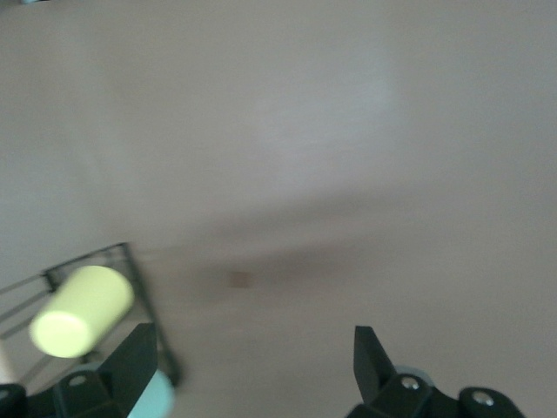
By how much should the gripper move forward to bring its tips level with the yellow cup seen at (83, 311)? 17.1 cm.
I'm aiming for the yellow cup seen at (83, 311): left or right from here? Left.
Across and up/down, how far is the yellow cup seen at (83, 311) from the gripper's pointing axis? Left 18.9 cm / down 6.3 cm.
